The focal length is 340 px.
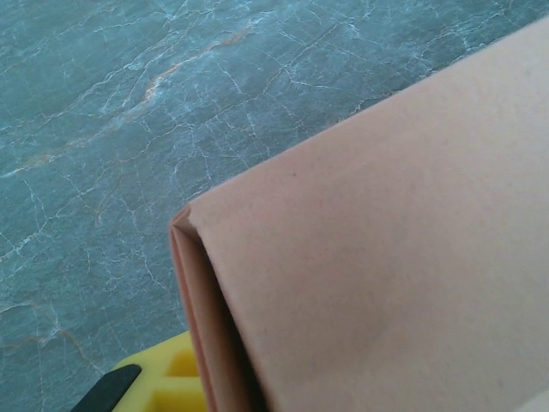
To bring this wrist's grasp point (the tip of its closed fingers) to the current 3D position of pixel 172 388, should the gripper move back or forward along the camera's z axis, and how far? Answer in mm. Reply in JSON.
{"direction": "back", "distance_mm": 35}

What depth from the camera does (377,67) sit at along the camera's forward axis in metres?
0.187

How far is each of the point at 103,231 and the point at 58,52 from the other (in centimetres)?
15.3

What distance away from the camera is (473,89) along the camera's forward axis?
0.052 m

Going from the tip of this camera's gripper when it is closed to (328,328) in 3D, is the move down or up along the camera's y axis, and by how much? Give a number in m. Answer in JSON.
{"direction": "up", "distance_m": 0.019}

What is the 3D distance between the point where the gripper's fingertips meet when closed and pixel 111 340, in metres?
0.089

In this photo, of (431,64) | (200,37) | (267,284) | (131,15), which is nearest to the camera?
(267,284)

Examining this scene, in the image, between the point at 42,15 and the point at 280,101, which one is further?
the point at 42,15

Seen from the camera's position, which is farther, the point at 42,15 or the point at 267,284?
the point at 42,15

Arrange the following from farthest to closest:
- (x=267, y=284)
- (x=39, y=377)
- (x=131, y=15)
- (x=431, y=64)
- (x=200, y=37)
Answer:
(x=131, y=15)
(x=200, y=37)
(x=431, y=64)
(x=39, y=377)
(x=267, y=284)

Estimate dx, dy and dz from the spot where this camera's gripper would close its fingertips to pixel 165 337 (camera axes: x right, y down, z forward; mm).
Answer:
(-45, 20, 48)

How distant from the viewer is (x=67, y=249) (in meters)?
0.167

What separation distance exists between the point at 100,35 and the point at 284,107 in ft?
0.504

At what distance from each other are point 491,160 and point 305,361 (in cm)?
3.8

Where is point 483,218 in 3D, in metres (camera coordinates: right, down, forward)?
(0.029, 0.002, 0.045)

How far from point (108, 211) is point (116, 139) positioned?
46 millimetres

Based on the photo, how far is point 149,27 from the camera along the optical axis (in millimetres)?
232

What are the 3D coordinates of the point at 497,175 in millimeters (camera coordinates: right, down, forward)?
(32, -4, 47)

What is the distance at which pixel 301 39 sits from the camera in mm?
205

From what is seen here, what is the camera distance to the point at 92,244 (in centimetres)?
16.6

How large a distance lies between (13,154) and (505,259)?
24.5 centimetres

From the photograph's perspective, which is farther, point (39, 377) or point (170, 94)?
point (170, 94)

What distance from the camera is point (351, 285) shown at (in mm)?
44

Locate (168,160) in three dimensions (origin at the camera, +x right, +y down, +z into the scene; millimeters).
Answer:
(-54, -25, 180)

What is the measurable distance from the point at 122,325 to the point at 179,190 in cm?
6.7

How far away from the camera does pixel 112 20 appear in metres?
0.242

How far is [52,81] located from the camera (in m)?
0.223
